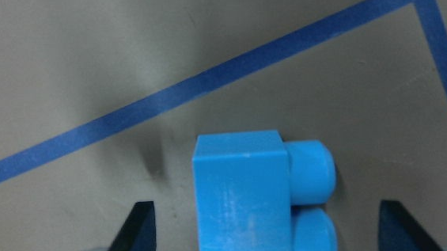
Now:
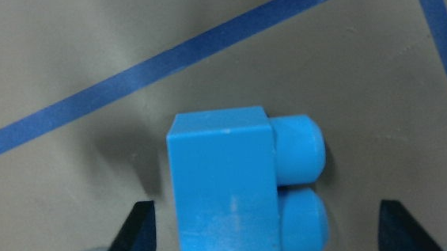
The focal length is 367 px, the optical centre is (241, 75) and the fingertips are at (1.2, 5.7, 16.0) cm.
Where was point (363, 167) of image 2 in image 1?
[371, 189]
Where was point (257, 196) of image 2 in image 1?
[272, 214]
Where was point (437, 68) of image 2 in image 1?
[442, 99]
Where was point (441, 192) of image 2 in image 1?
[443, 214]
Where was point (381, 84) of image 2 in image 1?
[389, 112]
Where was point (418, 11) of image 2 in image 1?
[424, 46]
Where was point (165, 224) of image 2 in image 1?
[183, 236]
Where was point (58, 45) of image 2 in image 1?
[93, 70]
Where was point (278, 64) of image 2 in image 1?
[294, 92]
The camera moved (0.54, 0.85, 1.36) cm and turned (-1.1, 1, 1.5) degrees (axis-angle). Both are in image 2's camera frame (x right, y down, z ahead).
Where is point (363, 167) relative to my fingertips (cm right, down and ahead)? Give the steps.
Match in image 1: (371, 189)
Lens distortion: small
Without the rotation = (371, 189) rotated by (1.1, -1, -1.5) degrees = (366, 177)
Parallax in y = 177 - 167 = 10 px
Pixels from centre = 177 - 75 = 102 px
Depth = (focal length * move down - pixels from centre * move ahead) / parallax = (367 * 0.85 - 102 * 1.36) / 10 = (311.95 - 138.72) / 10 = 173.23 / 10 = 17.3 cm
Right of the camera = (x - centre x) * depth / focal length = (363 - 241) * 17.3 / 367 = 5.8 cm
Down from the camera = (y - centre y) * depth / focal length = (167 - 75) * 17.3 / 367 = 4.3 cm
From the fingertips = (right, down, depth) - fingertips = (5.8, 4.3, 17.3) - (1.2, 5.7, 16.0) = (4.6, -1.4, 1.3) cm
Would the fingertips close on that exact spot? maybe
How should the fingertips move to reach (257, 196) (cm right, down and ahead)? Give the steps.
Match in image 1: (272, 214)
Lens distortion: small
Without the rotation = (272, 214) rotated by (1.1, -1, -1.5) degrees = (269, 205)
Parallax in x = 269 - 257 = 12 px
Pixels from centre = 269 - 241 = 28 px
Depth = (focal length * move right - pixels from centre * move ahead) / parallax = (367 * 0.54 - 28 * 1.36) / 12 = (198.18 - 38.08) / 12 = 160.1 / 12 = 13.3 cm
Right of the camera = (x - centre x) * depth / focal length = (257 - 241) * 13.3 / 367 = 0.6 cm
Down from the camera = (y - centre y) * depth / focal length = (196 - 75) * 13.3 / 367 = 4.4 cm
From the fingertips = (right, down, depth) - fingertips = (0.6, 4.4, 13.3) - (1.2, 5.7, 16.0) = (-0.6, -1.3, -2.7) cm
Would the fingertips close on that exact spot? maybe
